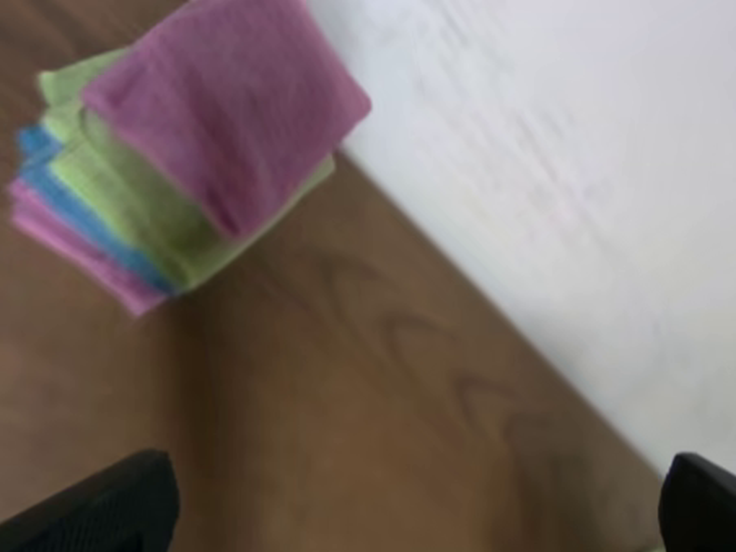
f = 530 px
Is the green cloth seen at (155, 219) less than 18 centimetres away from the gripper tips or not? Answer: No
Give the distance from the end effector fingertips to the purple cloth seen at (36, 219). Answer: 32.3 centimetres
